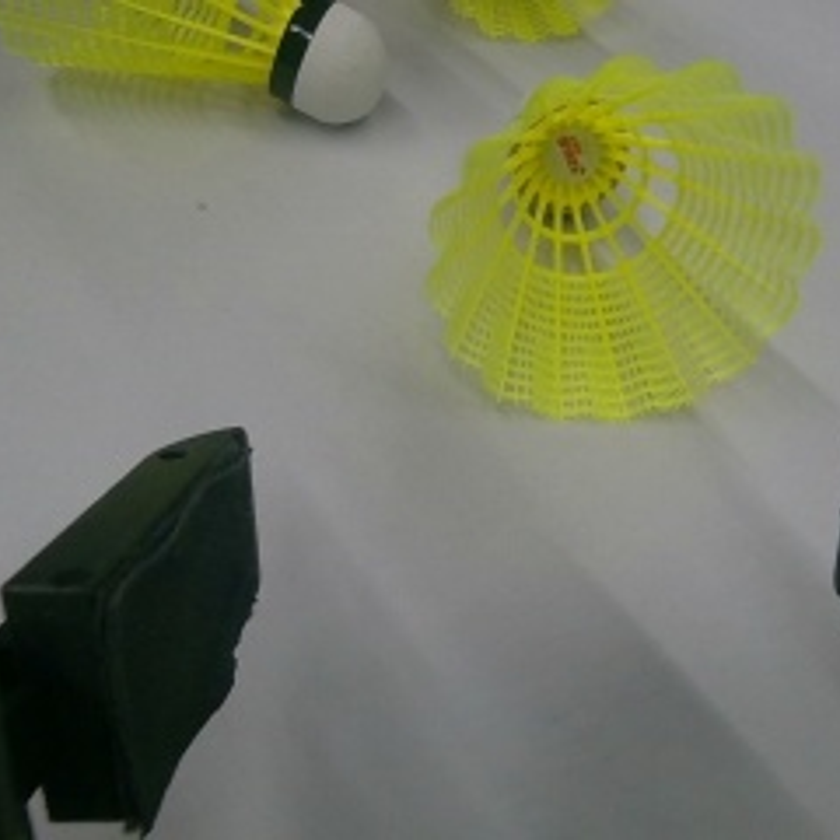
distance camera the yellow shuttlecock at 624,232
16.6 centimeters.
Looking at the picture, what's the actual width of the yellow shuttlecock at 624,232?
6.5 centimeters.
